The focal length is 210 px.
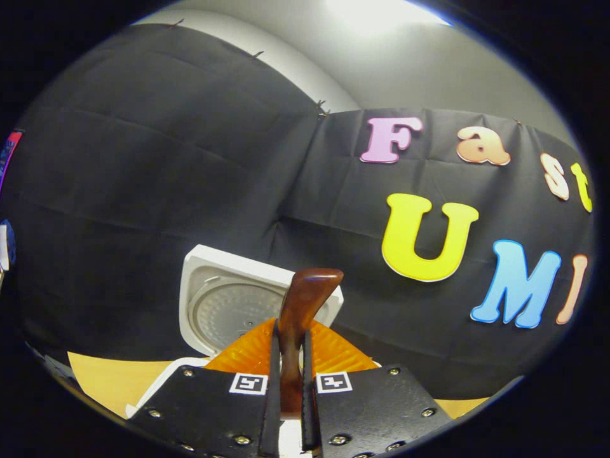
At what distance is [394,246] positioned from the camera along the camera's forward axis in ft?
2.11

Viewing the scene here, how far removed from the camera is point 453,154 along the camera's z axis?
62.2 cm

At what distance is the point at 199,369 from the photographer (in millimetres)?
60

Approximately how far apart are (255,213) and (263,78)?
899 mm

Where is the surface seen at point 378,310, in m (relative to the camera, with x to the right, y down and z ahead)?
(0.254, 0.308, 0.616)

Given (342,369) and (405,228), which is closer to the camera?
(342,369)

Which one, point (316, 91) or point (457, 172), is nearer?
point (457, 172)

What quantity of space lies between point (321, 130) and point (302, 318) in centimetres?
127.8

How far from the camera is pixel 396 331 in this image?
0.54 m

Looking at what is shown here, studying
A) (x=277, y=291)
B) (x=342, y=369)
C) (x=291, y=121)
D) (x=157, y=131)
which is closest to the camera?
(x=342, y=369)

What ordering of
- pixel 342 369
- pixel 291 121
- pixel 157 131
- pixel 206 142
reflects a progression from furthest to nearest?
pixel 291 121
pixel 206 142
pixel 157 131
pixel 342 369

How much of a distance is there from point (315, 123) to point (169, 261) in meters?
1.25

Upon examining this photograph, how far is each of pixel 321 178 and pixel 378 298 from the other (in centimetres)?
67.3

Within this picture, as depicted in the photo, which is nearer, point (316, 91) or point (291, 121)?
point (291, 121)

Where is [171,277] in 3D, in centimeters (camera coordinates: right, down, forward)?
(-53.4, 22.0, 68.1)

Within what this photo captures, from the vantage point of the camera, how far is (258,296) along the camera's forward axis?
0.25 m

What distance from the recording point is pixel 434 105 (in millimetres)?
1592

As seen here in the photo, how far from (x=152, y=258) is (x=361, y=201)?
87.0 centimetres

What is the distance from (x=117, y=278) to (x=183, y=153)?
61.4 cm

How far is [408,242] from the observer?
0.62 m

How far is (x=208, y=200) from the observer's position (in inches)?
29.99

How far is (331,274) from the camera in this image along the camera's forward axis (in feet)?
0.34

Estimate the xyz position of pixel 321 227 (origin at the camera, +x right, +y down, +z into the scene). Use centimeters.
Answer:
(7.0, -0.8, 88.0)
